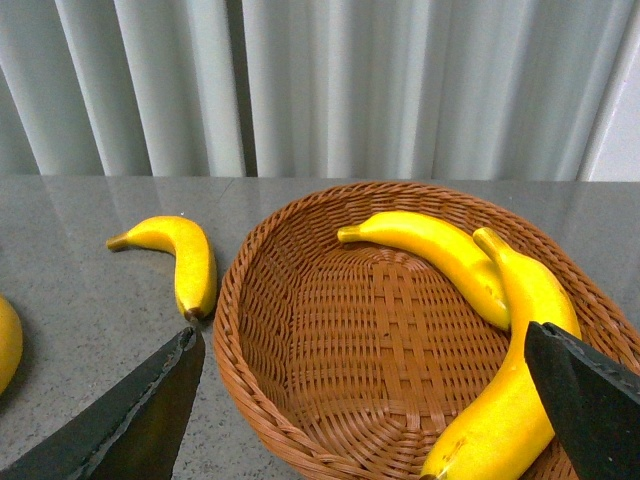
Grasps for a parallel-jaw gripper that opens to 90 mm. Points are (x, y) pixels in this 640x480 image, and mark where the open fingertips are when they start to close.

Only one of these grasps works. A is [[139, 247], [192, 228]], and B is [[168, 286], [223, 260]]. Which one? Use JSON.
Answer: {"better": "B", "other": "off_balance"}

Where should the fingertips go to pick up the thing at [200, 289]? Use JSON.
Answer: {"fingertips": [[165, 270], [217, 248]]}

